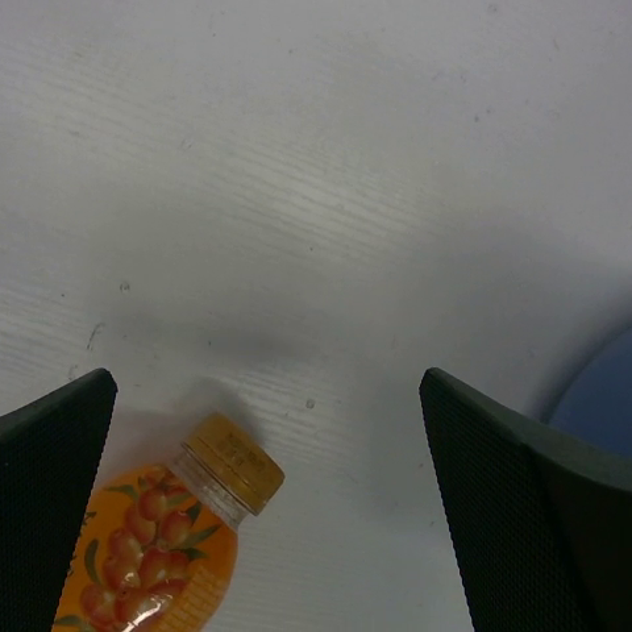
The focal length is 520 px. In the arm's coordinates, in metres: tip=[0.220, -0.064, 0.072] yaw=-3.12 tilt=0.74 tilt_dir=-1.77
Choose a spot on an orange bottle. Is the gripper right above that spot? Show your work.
Orange bottle: at (156, 547)
Spot straight below the gripper: (234, 358)
Gap right in the image: about -0.032 m
Gap up in the image: about -0.051 m
Image right, in the arm's axes = (cos(yaw), sin(yaw)) = (cos(-3.12), sin(-3.12)) = (-1.000, -0.022)
Image up, in the arm's axes = (-sin(yaw), cos(yaw)) = (0.022, -1.000)
Move = gap right * image right + gap up * image up = -0.032 * (-1.000, -0.022) + (-0.051) * (0.022, -1.000) = (0.031, 0.052) m
Goal = tip + move = (0.220, -0.064) + (0.031, 0.052) = (0.251, -0.012) m
Length of the move = sqrt(0.031^2 + 0.052^2) = 0.061 m
Lined up (within 0.02 m)? 0.061 >= 0.02, so no
